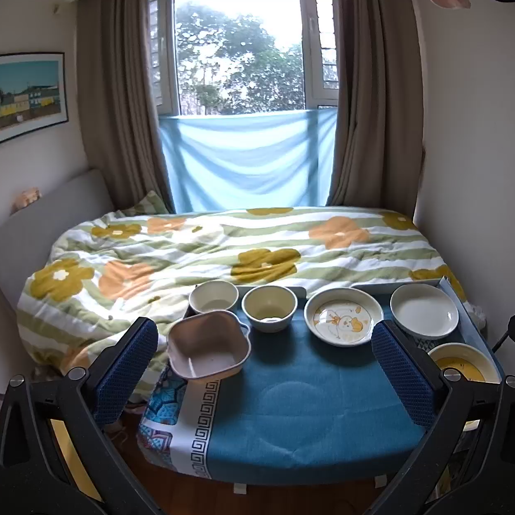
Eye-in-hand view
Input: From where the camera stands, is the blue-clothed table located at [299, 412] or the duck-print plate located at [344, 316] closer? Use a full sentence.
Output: Looking at the blue-clothed table located at [299, 412] and the duck-print plate located at [344, 316], what sits nearer the lens is the blue-clothed table.
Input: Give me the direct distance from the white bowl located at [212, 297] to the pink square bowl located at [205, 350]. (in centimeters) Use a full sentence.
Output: The 3D distance between the white bowl located at [212, 297] and the pink square bowl located at [205, 350] comes to 13.6 cm.
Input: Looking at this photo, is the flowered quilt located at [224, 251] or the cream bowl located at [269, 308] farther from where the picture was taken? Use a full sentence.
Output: When the flowered quilt located at [224, 251] and the cream bowl located at [269, 308] are compared by camera distance, the farther is the flowered quilt.
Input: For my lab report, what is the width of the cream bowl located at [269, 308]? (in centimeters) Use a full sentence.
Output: A grasp on the cream bowl located at [269, 308] requires a jaw opening of about 10.9 cm.
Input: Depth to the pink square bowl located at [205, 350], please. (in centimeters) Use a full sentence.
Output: The pink square bowl located at [205, 350] sits 46.4 cm from the camera.
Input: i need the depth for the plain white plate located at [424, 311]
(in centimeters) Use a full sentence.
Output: The depth at the plain white plate located at [424, 311] is 49.8 cm.
